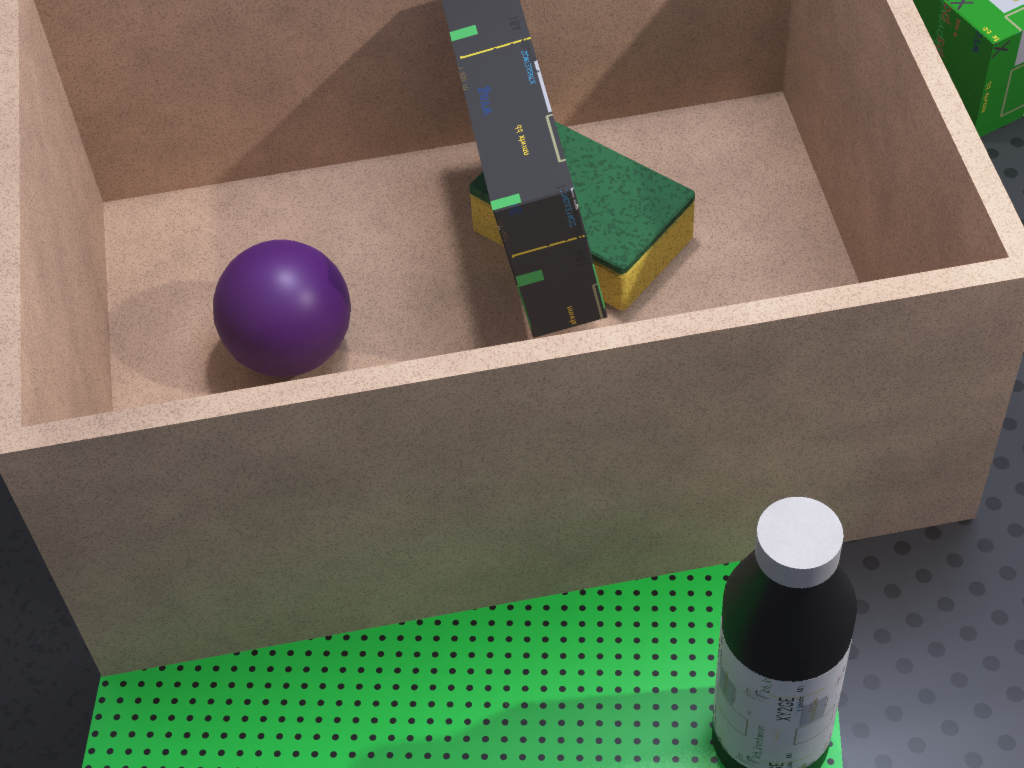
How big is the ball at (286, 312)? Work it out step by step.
Real span ≈ 6.5 cm
Opposite edges: (233, 259), (330, 356)
Span in pixels = sqrt((330 - 233)^2 + (356 - 259)^2) = 137 px
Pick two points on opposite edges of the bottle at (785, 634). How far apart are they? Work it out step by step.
Real span ≈ 4.8 cm
Opposite edges: (720, 628), (851, 640)
Span in pixels = sqrt((851 - 720)^2 + (640 - 628)^2) = 132 px
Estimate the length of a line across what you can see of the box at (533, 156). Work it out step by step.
Real span ≈ 3.6 cm
Opposite edges: (483, 170), (562, 149)
Span in pixels = sqrt((562 - 483)^2 + (170 - 149)^2) = 82 px
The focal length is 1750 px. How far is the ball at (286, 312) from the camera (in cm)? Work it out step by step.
Depth = focal length * real span / span in pixels = 1750 * 6.5 / 137 = 83.0 cm
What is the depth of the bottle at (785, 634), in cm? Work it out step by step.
Depth = focal length * real span / span in pixels = 1750 * 4.8 / 132 = 63.6 cm
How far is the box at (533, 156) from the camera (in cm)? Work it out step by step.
Depth = focal length * real span / span in pixels = 1750 * 3.6 / 82 = 76.8 cm
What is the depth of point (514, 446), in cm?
69.1
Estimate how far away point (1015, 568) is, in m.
0.782
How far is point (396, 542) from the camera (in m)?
0.730
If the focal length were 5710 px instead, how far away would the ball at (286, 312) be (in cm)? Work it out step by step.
Depth = focal length * real span / span in pixels = 5710 * 6.5 / 137 = 270.9 cm
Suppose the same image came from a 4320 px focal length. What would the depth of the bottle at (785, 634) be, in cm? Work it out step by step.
Depth = focal length * real span / span in pixels = 4320 * 4.8 / 132 = 157.1 cm
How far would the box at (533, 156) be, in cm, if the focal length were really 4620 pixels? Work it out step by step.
Depth = focal length * real span / span in pixels = 4620 * 3.6 / 82 = 202.8 cm
